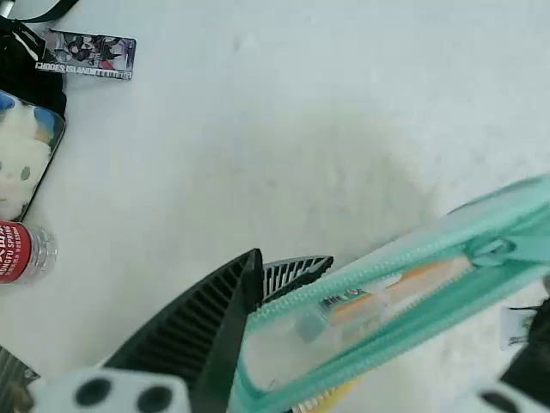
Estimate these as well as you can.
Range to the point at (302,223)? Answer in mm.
The point at (302,223) is at a depth of 341 mm.
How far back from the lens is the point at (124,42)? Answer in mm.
The point at (124,42) appears at a camera distance of 450 mm.
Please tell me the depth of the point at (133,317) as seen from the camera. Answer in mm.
The point at (133,317) appears at a camera distance of 370 mm.
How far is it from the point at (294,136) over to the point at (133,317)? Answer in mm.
Measured point to point, the point at (294,136) and the point at (133,317) are 229 mm apart.
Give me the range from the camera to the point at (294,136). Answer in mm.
From the lens, the point at (294,136) is about 364 mm away.
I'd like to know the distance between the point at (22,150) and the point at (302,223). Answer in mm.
Straight-line distance, the point at (22,150) to the point at (302,223): 307 mm.
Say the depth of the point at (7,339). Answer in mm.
The z-distance from the camera to the point at (7,339) is 408 mm.
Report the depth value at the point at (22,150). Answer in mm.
The point at (22,150) appears at a camera distance of 408 mm.
